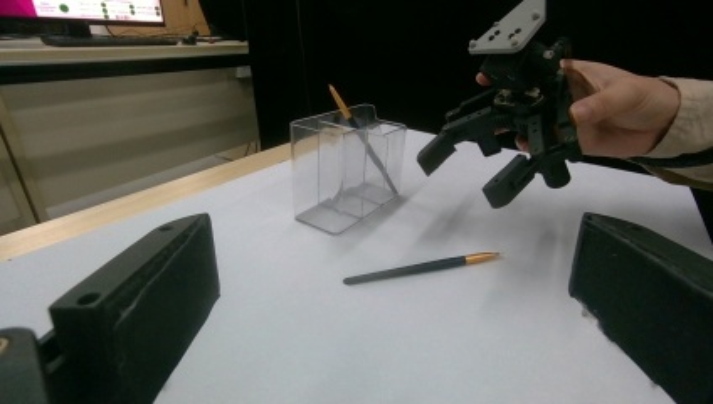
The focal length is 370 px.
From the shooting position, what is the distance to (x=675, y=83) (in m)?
0.280

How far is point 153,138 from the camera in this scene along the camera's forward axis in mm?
1469

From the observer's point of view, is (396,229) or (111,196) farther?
(111,196)

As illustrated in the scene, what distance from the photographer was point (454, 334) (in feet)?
0.808

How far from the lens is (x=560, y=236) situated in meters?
0.370

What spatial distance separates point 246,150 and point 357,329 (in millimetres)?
1750

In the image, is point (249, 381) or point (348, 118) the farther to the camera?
point (348, 118)

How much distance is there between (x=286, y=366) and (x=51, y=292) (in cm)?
19.1

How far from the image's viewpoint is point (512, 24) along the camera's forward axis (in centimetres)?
28.1

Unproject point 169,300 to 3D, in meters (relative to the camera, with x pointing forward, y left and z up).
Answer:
(0.070, 0.036, -0.019)

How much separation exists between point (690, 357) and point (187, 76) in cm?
172.8

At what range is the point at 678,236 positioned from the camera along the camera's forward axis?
0.379 meters

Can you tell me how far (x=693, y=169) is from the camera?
309 millimetres

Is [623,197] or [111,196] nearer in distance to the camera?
[623,197]

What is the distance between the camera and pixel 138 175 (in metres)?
1.460

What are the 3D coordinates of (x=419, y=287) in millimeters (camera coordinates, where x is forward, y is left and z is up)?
(289, -50, -67)

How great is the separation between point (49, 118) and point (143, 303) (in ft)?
4.897

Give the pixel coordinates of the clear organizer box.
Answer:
(350, 165)
